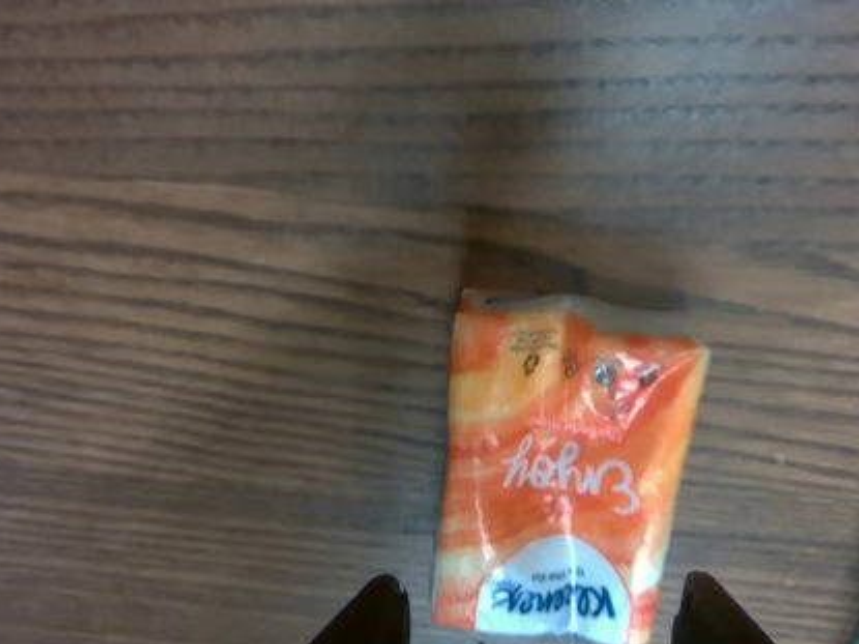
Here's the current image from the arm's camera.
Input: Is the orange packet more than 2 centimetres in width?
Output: yes
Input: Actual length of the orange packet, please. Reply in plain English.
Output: 7.5 centimetres or so.
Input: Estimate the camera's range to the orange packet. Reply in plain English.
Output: The depth is 13.1 centimetres.
